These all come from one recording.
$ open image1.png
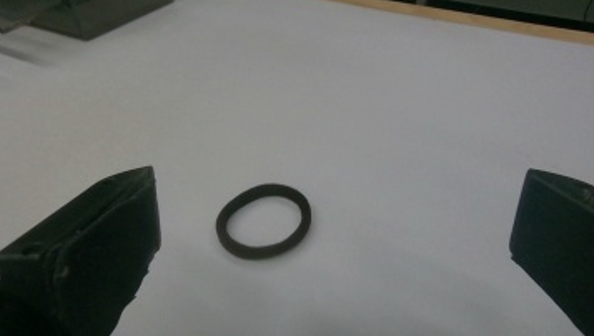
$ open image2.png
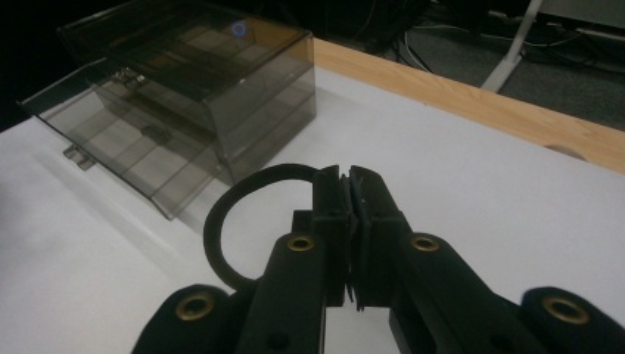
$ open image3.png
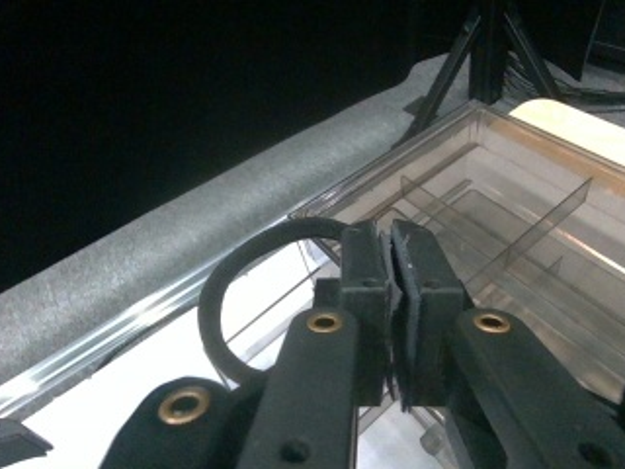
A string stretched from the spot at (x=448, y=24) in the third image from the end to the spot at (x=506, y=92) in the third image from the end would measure 14 cm.
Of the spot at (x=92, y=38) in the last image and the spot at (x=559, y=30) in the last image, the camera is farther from the spot at (x=559, y=30) in the last image.
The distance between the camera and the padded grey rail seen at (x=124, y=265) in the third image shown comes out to 127 cm.
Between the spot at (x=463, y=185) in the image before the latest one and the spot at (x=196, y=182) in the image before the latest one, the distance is 25 cm.
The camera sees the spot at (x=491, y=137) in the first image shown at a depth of 25 cm.
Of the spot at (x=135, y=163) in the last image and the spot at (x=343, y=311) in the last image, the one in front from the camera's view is the spot at (x=343, y=311) in the last image.
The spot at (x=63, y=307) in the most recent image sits 122 cm from the camera.
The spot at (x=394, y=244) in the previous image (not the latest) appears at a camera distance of 8 cm.
